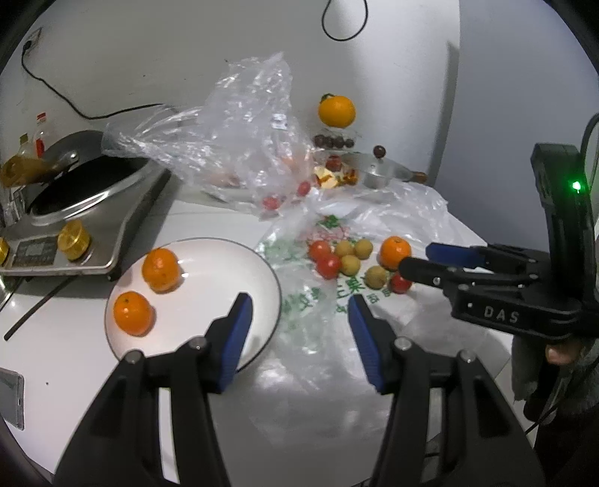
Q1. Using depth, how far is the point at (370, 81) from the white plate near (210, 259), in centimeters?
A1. 71.7 cm

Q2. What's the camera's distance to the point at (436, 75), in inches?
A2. 23.8 in

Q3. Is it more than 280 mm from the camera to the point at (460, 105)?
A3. yes

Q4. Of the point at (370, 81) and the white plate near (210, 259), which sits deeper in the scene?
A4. the point at (370, 81)

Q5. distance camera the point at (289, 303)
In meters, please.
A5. 0.229 m

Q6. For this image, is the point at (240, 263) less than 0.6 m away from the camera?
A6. yes

